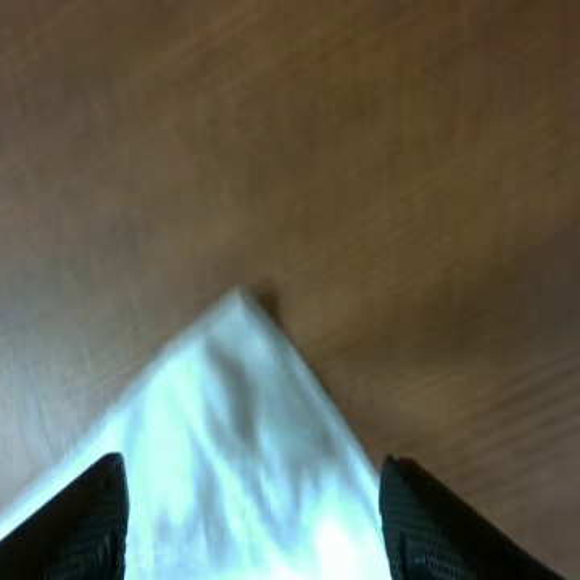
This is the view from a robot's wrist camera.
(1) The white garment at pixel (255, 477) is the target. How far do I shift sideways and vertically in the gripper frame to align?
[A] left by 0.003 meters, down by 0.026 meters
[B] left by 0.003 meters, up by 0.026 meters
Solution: A
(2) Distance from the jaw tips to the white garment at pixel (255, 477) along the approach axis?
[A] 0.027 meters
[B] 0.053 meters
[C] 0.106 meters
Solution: A
